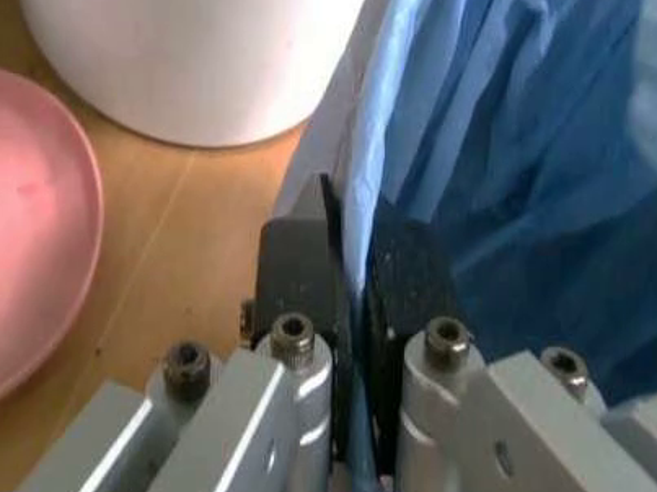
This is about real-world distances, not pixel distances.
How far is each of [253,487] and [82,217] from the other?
370mm

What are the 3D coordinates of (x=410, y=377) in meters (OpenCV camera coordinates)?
(0.013, 0.016, 0.089)

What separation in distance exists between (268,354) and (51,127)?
1.273 ft

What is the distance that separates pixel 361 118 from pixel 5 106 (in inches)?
15.50

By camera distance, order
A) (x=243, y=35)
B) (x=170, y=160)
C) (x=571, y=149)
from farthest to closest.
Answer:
(x=170, y=160), (x=243, y=35), (x=571, y=149)

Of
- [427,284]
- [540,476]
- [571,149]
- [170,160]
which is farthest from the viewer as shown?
[170,160]

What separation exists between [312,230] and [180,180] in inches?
14.07

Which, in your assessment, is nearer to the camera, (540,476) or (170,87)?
(540,476)

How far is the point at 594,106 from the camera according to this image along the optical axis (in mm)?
197

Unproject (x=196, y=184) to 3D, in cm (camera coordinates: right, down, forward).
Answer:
(-11.5, -4.0, 44.9)

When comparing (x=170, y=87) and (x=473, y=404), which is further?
(x=170, y=87)

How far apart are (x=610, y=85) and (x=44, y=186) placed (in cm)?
38.1

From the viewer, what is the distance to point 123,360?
381 millimetres

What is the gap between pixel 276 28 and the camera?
1.243 ft

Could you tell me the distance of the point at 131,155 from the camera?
17.27 inches

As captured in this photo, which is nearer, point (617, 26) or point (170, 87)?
point (617, 26)

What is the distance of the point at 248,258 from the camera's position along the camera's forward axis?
44.1 cm

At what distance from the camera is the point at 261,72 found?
0.408 m

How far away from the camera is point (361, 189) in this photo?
10.9cm

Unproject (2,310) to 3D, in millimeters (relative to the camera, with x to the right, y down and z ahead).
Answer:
(-230, 34, 358)

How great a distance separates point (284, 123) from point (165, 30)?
0.426 ft

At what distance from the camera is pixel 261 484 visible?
0.078m

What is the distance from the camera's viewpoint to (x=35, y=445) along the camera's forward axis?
0.344 m
